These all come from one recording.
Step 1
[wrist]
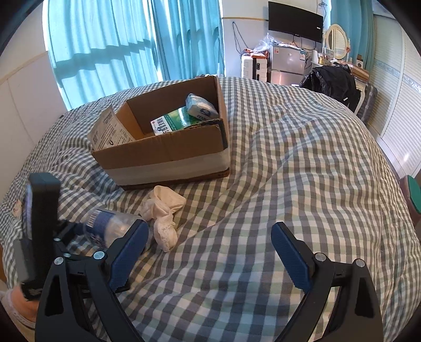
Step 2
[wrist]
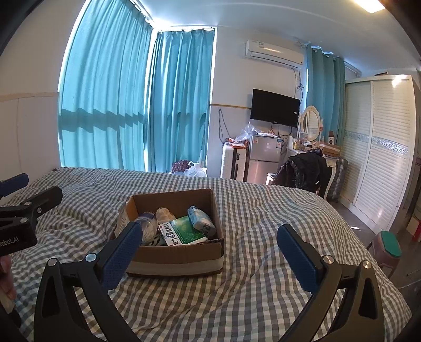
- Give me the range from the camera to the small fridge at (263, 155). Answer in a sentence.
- Along the camera's viewing axis, the small fridge at (263, 155) is 193.6 centimeters out.
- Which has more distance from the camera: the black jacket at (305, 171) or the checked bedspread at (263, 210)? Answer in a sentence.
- In this photo, of the checked bedspread at (263, 210) and the black jacket at (305, 171), the more distant one is the black jacket.
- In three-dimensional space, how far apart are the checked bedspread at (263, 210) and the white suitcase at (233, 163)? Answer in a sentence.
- The vector from the checked bedspread at (263, 210) to the white suitcase at (233, 163) has a length of 141.1 centimeters.
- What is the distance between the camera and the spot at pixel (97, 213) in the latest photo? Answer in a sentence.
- The depth of the spot at pixel (97, 213) in the latest photo is 40.9 centimeters.
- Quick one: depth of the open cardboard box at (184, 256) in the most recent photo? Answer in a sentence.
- The depth at the open cardboard box at (184, 256) in the most recent photo is 25.5 centimeters.
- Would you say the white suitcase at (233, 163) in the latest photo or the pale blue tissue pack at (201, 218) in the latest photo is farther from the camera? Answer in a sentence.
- In terms of distance to the camera, between the white suitcase at (233, 163) in the latest photo and the pale blue tissue pack at (201, 218) in the latest photo the larger belongs to the white suitcase.
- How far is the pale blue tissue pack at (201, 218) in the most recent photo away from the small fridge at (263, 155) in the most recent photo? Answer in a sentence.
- The straight-line distance between the pale blue tissue pack at (201, 218) in the most recent photo and the small fridge at (263, 155) in the most recent photo is 178.5 centimeters.
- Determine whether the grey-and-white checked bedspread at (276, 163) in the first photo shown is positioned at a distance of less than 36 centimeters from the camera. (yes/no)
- Yes
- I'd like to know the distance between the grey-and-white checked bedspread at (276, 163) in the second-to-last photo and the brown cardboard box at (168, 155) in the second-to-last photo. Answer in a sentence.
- The actual distance between the grey-and-white checked bedspread at (276, 163) in the second-to-last photo and the brown cardboard box at (168, 155) in the second-to-last photo is close to 18.0 centimeters.
